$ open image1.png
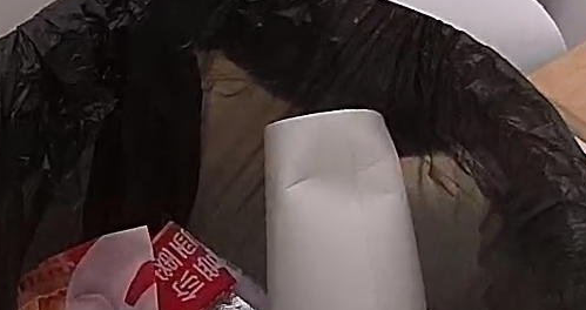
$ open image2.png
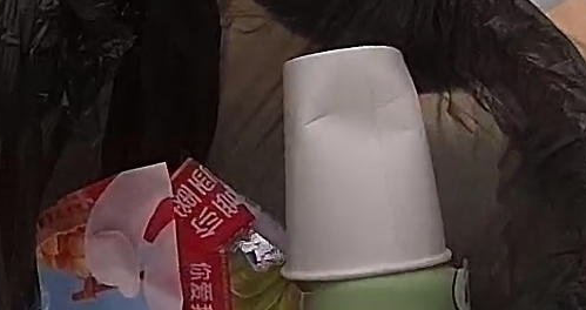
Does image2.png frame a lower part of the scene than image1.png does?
Yes

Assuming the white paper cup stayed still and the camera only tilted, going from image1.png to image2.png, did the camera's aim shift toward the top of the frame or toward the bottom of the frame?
Toward the bottom of the frame

